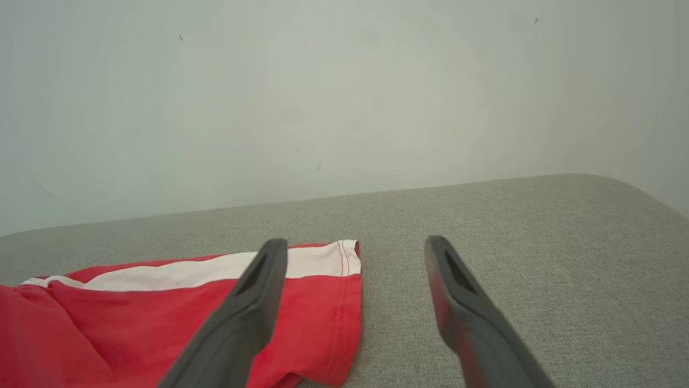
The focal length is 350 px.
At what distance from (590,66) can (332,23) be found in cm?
40.3

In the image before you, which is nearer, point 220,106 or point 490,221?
point 490,221

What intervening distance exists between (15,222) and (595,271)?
99.9 centimetres

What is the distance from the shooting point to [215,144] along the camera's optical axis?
62.6 centimetres

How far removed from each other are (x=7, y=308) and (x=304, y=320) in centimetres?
19.7

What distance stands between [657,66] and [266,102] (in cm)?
62.3

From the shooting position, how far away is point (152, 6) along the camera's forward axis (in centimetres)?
55.4

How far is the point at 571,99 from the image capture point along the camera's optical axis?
537mm

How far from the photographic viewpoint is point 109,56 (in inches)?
23.18

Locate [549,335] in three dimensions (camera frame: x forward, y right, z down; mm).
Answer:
(212, 133, 92)

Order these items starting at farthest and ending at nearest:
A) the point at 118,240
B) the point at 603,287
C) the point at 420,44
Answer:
1. the point at 420,44
2. the point at 118,240
3. the point at 603,287

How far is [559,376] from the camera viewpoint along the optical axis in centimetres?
18.7

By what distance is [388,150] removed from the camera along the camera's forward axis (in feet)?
1.967

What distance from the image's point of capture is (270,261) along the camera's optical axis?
0.098 m

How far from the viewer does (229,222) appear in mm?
435

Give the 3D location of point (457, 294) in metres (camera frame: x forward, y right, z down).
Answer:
(0.081, 0.027, 0.024)

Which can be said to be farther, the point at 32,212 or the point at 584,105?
the point at 32,212

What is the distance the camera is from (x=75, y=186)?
2.249ft

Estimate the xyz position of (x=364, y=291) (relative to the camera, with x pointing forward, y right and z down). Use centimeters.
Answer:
(27.3, 1.6, 7.8)

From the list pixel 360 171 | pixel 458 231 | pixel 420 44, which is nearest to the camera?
pixel 458 231

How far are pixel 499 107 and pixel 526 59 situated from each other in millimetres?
79

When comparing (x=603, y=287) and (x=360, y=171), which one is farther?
(x=360, y=171)
